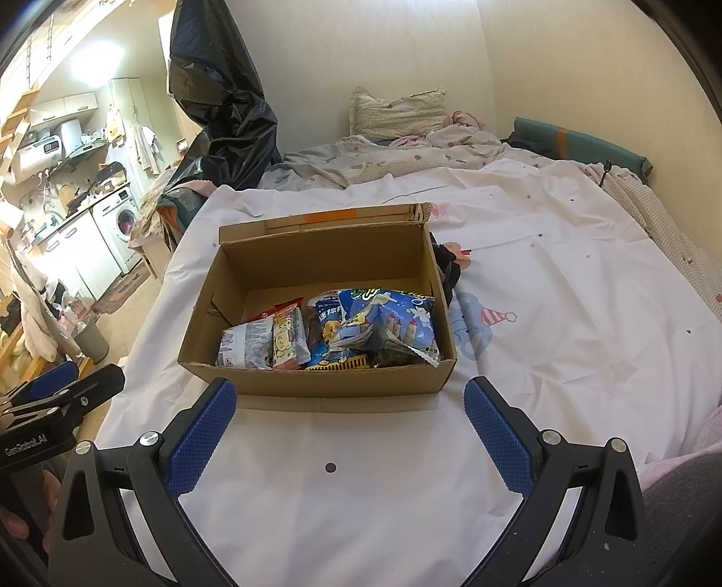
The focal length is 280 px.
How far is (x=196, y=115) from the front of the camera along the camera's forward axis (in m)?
0.874

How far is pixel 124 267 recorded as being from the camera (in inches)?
82.50

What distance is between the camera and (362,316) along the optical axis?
9.17 inches

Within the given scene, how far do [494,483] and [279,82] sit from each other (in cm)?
188.0

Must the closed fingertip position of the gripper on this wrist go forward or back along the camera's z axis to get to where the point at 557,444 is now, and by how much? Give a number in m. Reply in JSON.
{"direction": "back", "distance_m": 0.074}

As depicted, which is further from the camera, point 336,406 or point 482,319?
point 482,319

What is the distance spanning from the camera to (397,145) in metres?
1.310

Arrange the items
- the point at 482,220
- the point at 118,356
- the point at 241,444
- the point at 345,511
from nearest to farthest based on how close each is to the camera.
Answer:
1. the point at 345,511
2. the point at 241,444
3. the point at 482,220
4. the point at 118,356

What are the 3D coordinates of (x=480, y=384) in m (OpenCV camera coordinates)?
(0.051, 0.033, 0.097)

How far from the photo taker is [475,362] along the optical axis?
0.984ft

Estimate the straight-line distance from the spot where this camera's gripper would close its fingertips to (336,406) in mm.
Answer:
179

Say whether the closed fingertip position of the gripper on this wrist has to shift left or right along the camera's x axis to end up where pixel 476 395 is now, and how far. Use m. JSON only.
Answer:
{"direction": "right", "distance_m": 0.048}

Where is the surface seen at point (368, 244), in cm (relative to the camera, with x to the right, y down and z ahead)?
(2.4, -7.1, 35.2)

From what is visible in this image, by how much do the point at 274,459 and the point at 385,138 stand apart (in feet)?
5.188

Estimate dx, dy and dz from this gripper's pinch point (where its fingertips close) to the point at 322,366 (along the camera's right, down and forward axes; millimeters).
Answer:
(-29, 31, 148)

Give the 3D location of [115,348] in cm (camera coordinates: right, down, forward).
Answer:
(-146.3, 29.9, 125.6)

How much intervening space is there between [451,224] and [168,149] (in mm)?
3661

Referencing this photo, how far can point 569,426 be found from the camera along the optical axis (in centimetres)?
19.2

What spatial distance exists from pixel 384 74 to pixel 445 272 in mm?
1530

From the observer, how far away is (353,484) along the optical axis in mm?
217

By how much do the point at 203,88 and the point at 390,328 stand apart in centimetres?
121.1

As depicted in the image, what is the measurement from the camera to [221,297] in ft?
1.150

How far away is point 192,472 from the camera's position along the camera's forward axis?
0.066m

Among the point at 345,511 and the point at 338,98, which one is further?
the point at 338,98

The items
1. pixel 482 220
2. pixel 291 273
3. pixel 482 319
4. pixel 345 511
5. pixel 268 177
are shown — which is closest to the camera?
pixel 345 511

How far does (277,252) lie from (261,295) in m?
0.090

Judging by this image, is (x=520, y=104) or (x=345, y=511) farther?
(x=520, y=104)
